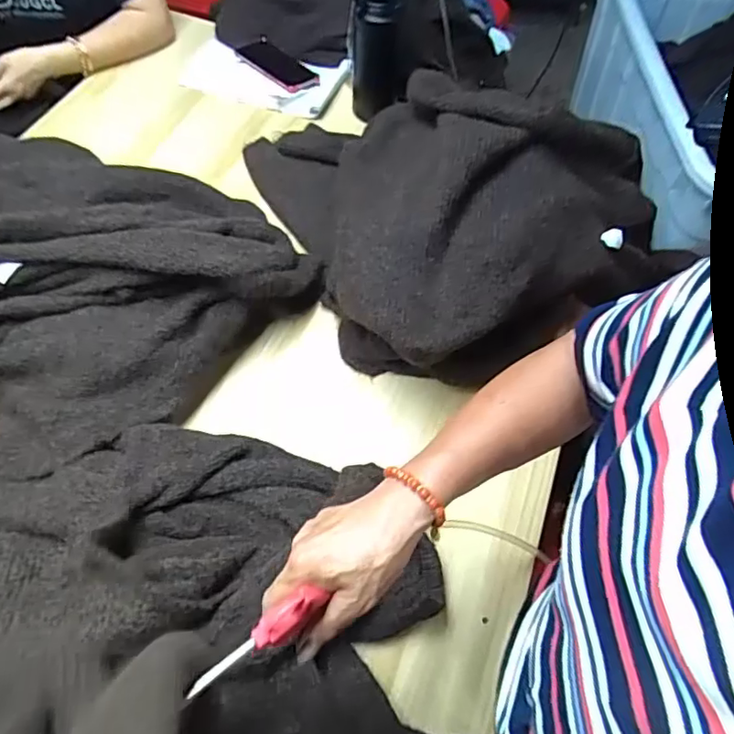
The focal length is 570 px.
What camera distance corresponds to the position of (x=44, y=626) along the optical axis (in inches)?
17.83

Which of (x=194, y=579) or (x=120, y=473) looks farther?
(x=120, y=473)

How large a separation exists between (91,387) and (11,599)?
0.830 ft

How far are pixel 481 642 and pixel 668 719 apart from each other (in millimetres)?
398

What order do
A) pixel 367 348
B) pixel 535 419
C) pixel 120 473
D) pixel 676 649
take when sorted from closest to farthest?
pixel 676 649 → pixel 535 419 → pixel 120 473 → pixel 367 348

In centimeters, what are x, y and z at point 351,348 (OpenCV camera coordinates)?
(-2.0, -2.5, 77.2)

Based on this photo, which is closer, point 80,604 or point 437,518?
point 437,518

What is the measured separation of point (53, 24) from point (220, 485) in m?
1.031

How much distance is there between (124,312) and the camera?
2.355 feet

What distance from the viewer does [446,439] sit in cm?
43.4

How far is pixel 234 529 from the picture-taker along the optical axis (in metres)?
0.616

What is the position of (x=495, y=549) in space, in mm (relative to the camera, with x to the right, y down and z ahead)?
(145, 205, 643)

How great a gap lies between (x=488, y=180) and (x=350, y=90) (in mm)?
492

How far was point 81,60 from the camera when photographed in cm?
101.7

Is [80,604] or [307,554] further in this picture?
[80,604]

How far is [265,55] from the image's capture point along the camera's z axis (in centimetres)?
109.4

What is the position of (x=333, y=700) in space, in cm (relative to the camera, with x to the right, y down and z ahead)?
(-3.0, 30.4, 52.1)

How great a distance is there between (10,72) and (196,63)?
318 millimetres

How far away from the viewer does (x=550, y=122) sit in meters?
0.724

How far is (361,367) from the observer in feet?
2.578

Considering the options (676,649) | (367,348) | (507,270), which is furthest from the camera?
(367,348)

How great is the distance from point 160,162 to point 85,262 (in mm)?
402

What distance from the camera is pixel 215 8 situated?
1.202 metres
